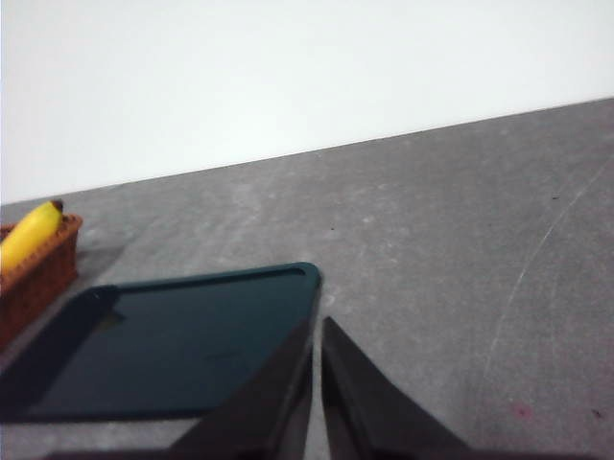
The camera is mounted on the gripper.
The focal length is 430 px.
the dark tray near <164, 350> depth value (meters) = 0.353
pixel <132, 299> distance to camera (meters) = 0.436
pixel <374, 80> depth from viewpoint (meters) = 0.657
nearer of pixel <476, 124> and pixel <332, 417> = pixel <332, 417>
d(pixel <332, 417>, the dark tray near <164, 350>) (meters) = 0.288
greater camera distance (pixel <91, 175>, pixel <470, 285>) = pixel <91, 175>
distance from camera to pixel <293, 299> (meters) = 0.373
